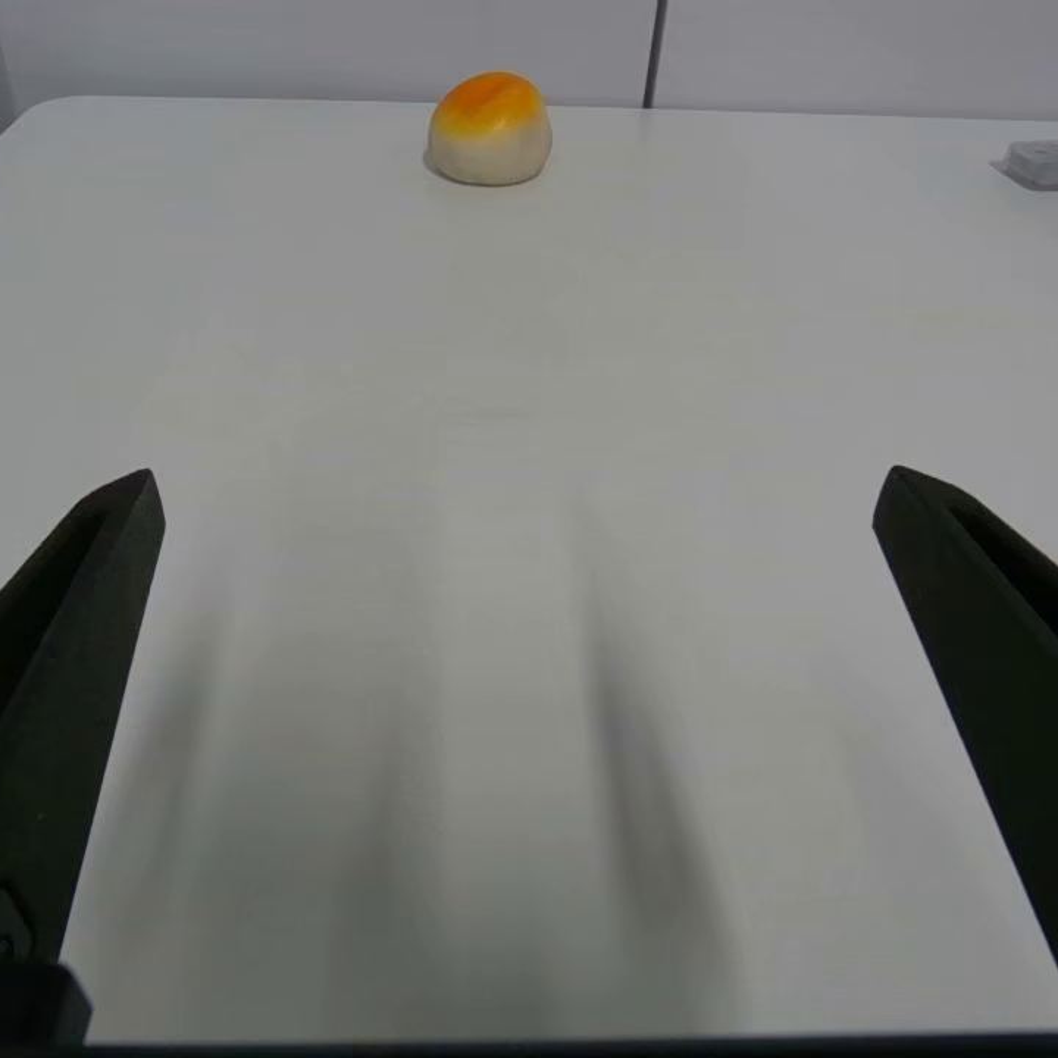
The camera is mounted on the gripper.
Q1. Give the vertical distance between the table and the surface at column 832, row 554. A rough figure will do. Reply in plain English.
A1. It's 0 cm up.

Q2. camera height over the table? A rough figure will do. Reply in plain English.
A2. The camera is at 18 cm.

